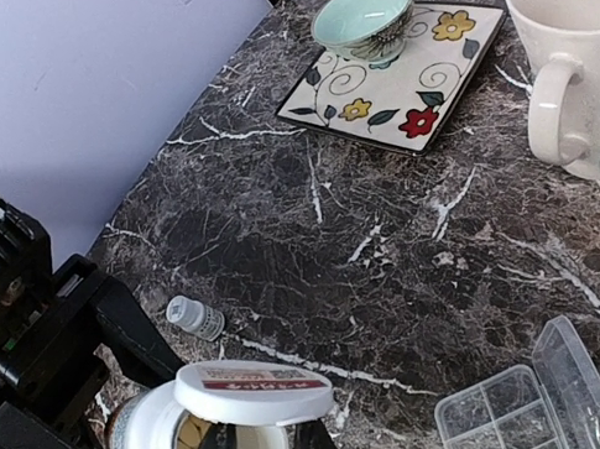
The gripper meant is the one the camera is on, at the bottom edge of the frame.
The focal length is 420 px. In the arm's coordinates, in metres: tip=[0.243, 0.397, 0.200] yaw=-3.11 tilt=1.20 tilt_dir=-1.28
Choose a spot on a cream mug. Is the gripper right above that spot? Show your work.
Cream mug: at (582, 5)
Going straight down, the gripper lands at: (265, 435)
Error right in the image ≈ 0.192 m
Error up in the image ≈ 0.209 m
Image right, in the arm's axes = (cos(yaw), sin(yaw)) = (cos(-3.11), sin(-3.11)) = (-1.000, -0.032)
Image up, in the arm's axes = (-sin(yaw), cos(yaw)) = (0.032, -1.000)
Move = error right × image right + error up × image up = 0.192 × (-1.000, -0.032) + 0.209 × (0.032, -1.000) = (-0.185, -0.215) m
New position = tip + move = (0.243, 0.397) + (-0.185, -0.215) = (0.058, 0.182) m
Distance to move = √((-0.185)² + (-0.215)²) = 0.284 m
Lined up (within 0.02 m)? 0.284 ≥ 0.02, so no
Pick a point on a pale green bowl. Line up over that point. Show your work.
Pale green bowl: at (368, 38)
Going straight down, the gripper lands at: (265, 435)
Error right in the image ≈ 0.041 m
Error up in the image ≈ 0.345 m
Image right, in the arm's axes = (cos(yaw), sin(yaw)) = (cos(-3.11), sin(-3.11)) = (-1.000, -0.032)
Image up, in the arm's axes = (-sin(yaw), cos(yaw)) = (0.032, -1.000)
Move = error right × image right + error up × image up = 0.041 × (-1.000, -0.032) + 0.345 × (0.032, -1.000) = (-0.030, -0.346) m
New position = tip + move = (0.243, 0.397) + (-0.030, -0.346) = (0.213, 0.051) m
Distance to move = √((-0.030)² + (-0.346)²) = 0.347 m
Lined up to begin with (within 0.02 m)? 0.347 ≥ 0.02, so no
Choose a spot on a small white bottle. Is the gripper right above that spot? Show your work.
Small white bottle: at (189, 314)
Going straight down, the gripper lands at: (265, 435)
Error right in the image ≈ -0.175 m
Error up in the image ≈ 0.140 m
Image right, in the arm's axes = (cos(yaw), sin(yaw)) = (cos(-3.11), sin(-3.11)) = (-1.000, -0.032)
Image up, in the arm's axes = (-sin(yaw), cos(yaw)) = (0.032, -1.000)
Move = error right × image right + error up × image up = -0.175 × (-1.000, -0.032) + 0.140 × (0.032, -1.000) = (0.179, -0.134) m
New position = tip + move = (0.243, 0.397) + (0.179, -0.134) = (0.422, 0.263) m
Distance to move = √(0.179² + (-0.134)²) = 0.224 m
Lined up (within 0.02 m)? 0.224 ≥ 0.02, so no
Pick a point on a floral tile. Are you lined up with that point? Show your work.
Floral tile: at (395, 104)
Going straight down, the gripper lands at: (265, 435)
Error right in the image ≈ 0.036 m
Error up in the image ≈ 0.312 m
Image right, in the arm's axes = (cos(yaw), sin(yaw)) = (cos(-3.11), sin(-3.11)) = (-1.000, -0.032)
Image up, in the arm's axes = (-sin(yaw), cos(yaw)) = (0.032, -1.000)
Move = error right × image right + error up × image up = 0.036 × (-1.000, -0.032) + 0.312 × (0.032, -1.000) = (-0.026, -0.313) m
New position = tip + move = (0.243, 0.397) + (-0.026, -0.313) = (0.217, 0.084) m
Distance to move = √((-0.026)² + (-0.313)²) = 0.314 m
Lined up (within 0.02 m)? 0.314 ≥ 0.02, so no
